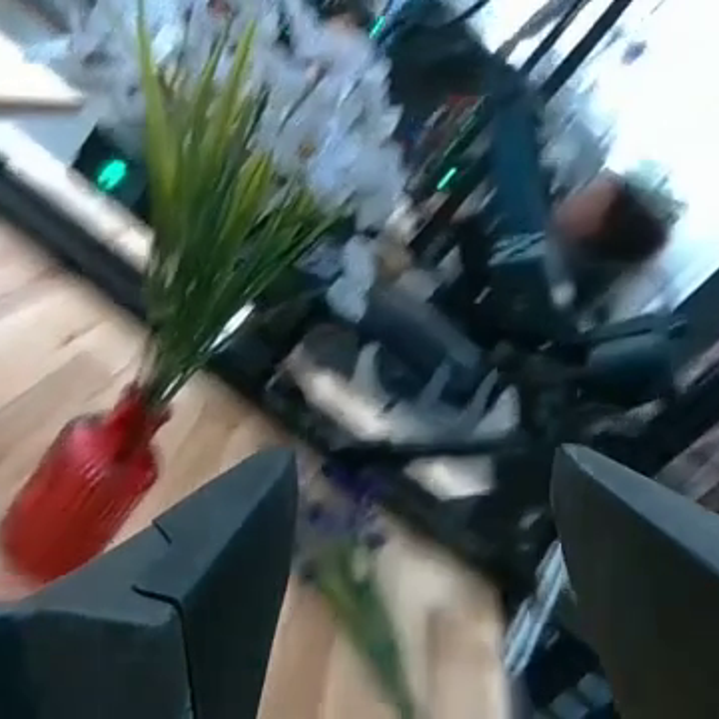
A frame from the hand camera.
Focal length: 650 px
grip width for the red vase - 5.5 centimeters
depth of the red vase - 34.0 centimeters
